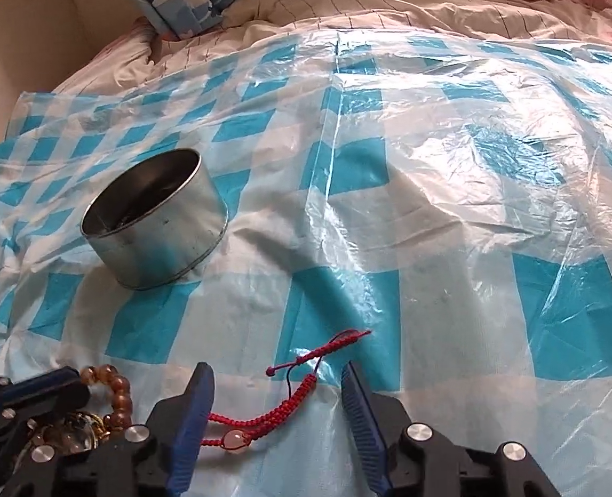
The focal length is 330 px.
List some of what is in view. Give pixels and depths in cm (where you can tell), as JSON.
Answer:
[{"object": "red cord bracelet", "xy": [277, 410]}, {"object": "plastic sheet", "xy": [464, 199], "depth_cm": 14.9}]

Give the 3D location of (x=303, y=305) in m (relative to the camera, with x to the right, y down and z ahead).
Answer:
(-0.001, 0.026, 0.149)

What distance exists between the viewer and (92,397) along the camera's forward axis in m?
0.142

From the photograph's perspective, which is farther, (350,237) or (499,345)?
(350,237)

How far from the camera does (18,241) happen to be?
29.6cm

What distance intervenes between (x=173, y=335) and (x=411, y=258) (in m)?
0.124

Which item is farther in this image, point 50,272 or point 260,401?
point 50,272

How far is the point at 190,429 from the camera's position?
0.257 feet

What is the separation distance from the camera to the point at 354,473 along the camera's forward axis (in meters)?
0.092

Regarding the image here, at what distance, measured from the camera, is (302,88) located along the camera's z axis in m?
0.326

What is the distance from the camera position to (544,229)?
12.6 centimetres

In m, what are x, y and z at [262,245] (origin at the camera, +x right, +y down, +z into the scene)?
(-0.024, -0.002, 0.182)

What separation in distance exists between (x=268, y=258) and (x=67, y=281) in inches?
6.81

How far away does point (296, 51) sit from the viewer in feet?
1.421

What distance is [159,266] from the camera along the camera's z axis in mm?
185

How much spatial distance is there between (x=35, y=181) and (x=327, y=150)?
514 mm

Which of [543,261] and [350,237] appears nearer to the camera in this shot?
[543,261]

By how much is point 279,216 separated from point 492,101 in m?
0.195
